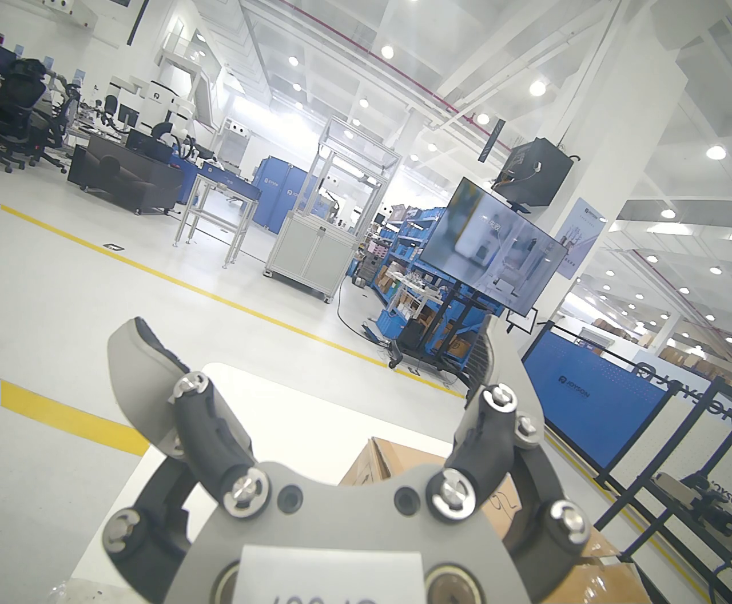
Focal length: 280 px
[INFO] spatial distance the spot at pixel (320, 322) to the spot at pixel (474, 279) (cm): 163
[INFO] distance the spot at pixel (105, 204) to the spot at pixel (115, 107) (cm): 130
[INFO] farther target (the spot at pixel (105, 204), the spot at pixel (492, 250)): spot at pixel (105, 204)
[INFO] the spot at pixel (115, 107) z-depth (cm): 319
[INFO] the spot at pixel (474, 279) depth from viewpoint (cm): 274
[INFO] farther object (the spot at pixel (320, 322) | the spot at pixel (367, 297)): spot at pixel (367, 297)
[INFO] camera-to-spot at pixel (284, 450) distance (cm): 43
